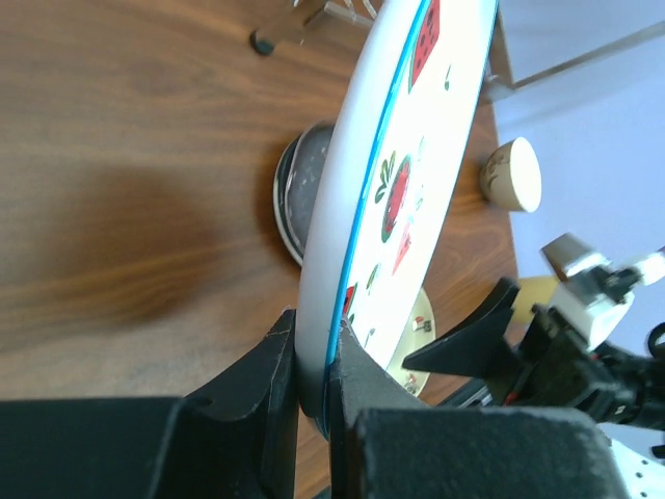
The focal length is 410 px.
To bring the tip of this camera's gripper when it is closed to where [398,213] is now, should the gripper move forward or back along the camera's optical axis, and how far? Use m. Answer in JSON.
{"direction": "forward", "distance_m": 0.051}

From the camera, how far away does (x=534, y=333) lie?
0.333 m

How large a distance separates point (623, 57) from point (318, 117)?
53.7 cm

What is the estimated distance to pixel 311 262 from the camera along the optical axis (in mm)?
95

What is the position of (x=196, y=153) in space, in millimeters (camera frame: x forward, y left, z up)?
(319, 112, 79)

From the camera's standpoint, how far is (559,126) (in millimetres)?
700

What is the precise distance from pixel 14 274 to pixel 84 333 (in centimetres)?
5.2

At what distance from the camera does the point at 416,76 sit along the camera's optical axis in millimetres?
147

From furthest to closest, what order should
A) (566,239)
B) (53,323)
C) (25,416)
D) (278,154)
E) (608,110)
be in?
1. (608,110)
2. (278,154)
3. (566,239)
4. (53,323)
5. (25,416)

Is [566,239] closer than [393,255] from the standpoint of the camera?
No

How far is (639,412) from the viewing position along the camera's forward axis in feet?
0.969

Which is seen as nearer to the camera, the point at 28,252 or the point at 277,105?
the point at 28,252

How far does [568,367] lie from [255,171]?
28.3cm

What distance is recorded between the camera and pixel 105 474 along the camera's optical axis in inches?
1.18

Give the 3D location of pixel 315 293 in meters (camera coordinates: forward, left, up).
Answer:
(0.095, 0.006, -0.009)

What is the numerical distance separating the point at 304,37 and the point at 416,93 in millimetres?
308

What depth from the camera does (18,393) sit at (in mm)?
228

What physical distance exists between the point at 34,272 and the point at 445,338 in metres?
0.306

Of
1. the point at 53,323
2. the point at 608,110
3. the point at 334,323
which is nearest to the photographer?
the point at 334,323

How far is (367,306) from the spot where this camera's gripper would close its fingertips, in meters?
0.053

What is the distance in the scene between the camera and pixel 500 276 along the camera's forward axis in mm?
677

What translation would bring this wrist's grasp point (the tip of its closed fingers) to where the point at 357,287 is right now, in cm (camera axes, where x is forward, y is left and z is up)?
(1.7, -1.6, 1.0)

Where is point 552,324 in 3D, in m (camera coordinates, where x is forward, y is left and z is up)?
(0.306, -0.162, -0.055)

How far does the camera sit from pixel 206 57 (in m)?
0.332

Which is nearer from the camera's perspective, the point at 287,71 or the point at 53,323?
the point at 53,323

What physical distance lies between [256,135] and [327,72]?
0.424 feet

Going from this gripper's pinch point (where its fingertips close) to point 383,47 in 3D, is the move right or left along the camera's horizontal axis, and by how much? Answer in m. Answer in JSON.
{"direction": "right", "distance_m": 0.018}
